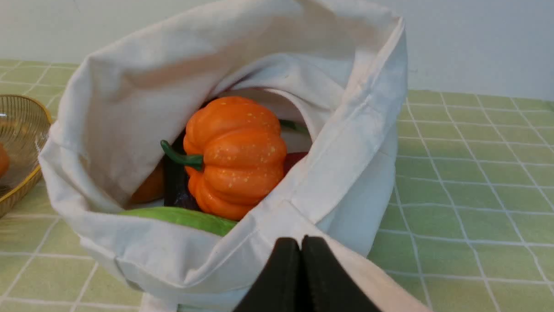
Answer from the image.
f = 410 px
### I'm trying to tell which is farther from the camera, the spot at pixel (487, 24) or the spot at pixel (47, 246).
the spot at pixel (487, 24)

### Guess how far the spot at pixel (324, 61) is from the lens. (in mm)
300 millimetres

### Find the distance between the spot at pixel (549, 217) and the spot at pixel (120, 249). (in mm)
356 millimetres

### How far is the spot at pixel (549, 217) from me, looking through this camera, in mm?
368 millimetres

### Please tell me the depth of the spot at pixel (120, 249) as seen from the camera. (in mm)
218 millimetres

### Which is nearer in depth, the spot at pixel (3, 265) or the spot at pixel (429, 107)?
the spot at pixel (3, 265)

